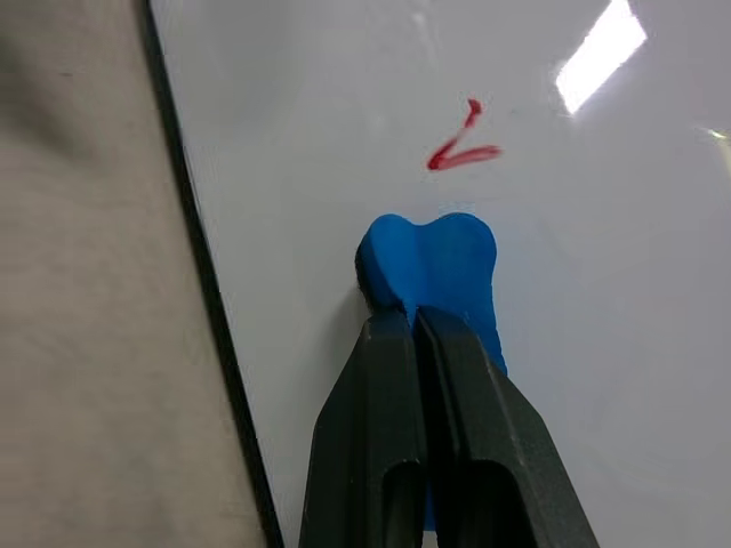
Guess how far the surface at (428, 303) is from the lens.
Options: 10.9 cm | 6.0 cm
10.9 cm
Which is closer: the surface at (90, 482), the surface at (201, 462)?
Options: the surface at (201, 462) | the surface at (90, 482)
the surface at (90, 482)
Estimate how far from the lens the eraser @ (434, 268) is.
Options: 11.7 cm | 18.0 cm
11.7 cm
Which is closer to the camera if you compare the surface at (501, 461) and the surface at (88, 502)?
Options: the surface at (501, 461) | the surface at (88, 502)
the surface at (501, 461)
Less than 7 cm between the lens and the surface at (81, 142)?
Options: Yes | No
No
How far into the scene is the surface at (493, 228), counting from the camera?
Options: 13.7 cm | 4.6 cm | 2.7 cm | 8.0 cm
13.7 cm
